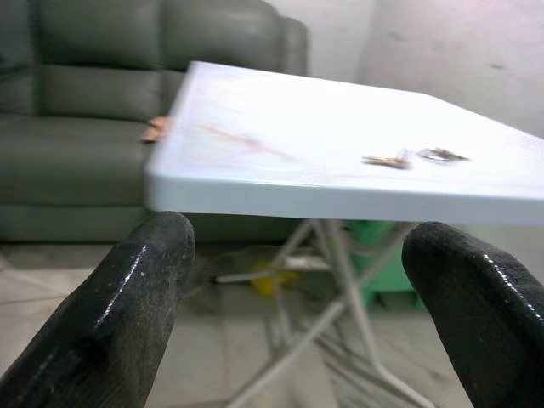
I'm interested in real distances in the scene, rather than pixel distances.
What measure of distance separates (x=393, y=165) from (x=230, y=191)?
0.774ft

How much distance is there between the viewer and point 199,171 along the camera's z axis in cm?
37.4

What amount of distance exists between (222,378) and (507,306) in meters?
0.996

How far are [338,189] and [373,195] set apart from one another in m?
0.043

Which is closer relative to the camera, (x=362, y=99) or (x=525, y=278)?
(x=525, y=278)

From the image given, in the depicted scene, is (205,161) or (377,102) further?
(377,102)

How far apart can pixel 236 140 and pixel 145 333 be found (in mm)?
424

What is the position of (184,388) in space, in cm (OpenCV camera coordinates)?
(-23.6, 48.2, 88.8)

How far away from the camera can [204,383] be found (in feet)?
2.970

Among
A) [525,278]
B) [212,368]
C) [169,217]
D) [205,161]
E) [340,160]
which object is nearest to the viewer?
[525,278]

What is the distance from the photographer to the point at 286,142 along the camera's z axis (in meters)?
0.499

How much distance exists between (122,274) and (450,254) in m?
0.072

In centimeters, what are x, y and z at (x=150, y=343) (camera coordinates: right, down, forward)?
(-2.6, 3.0, 7.2)

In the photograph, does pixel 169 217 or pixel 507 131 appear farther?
pixel 507 131

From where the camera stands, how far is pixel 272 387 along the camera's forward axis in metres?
0.928

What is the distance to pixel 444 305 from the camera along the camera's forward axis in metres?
0.083

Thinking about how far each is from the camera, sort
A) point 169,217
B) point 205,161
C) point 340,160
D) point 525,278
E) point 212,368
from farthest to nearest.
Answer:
point 212,368 > point 340,160 > point 205,161 > point 169,217 > point 525,278

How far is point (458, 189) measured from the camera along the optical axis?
0.436m

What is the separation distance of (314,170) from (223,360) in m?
0.763

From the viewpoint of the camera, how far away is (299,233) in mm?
1086

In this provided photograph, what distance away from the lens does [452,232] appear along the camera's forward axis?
0.292 ft

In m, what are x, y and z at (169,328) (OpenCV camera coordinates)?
(-0.027, 0.032, 0.086)

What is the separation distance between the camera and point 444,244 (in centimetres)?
8.5
